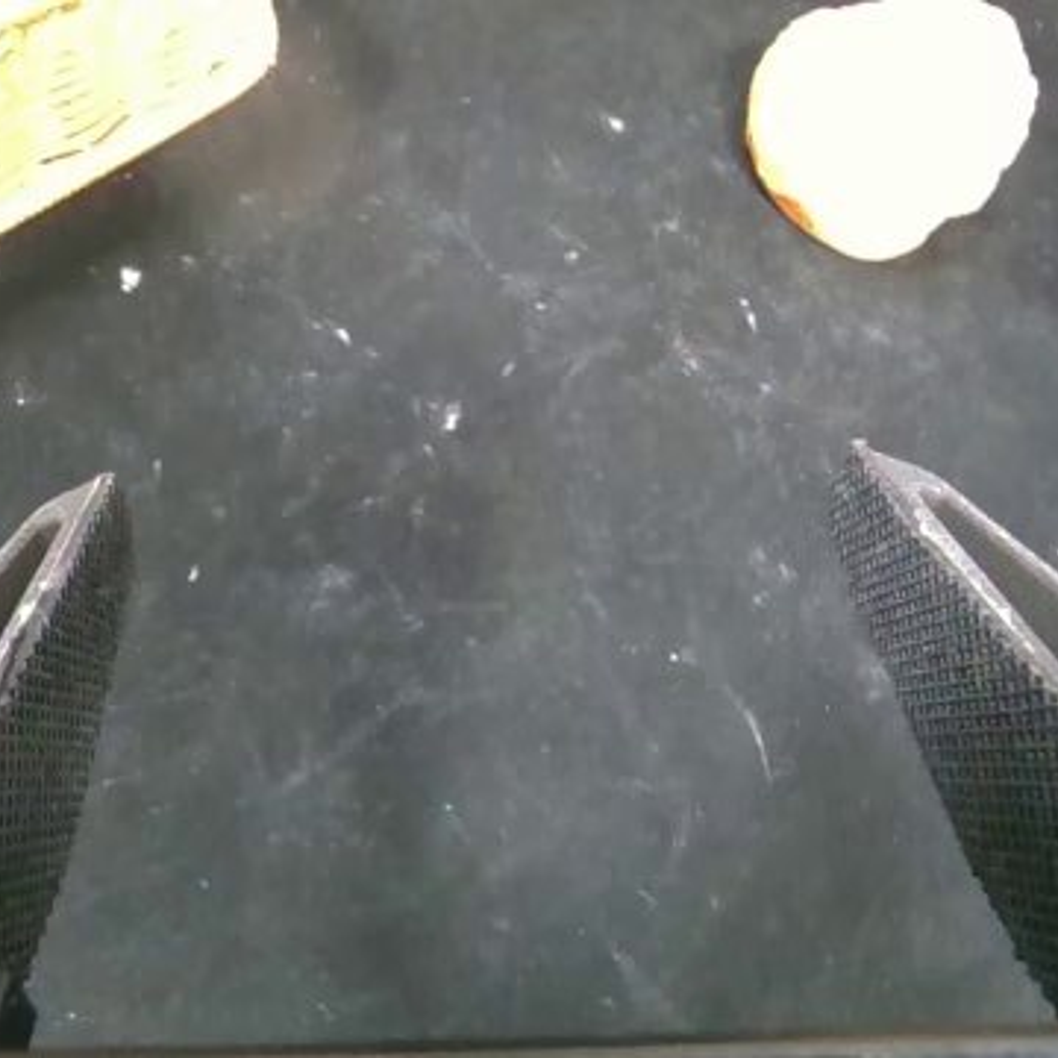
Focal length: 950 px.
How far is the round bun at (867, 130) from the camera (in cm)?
26.5
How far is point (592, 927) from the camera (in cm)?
21.7
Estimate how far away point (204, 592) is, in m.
0.23
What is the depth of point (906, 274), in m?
0.30
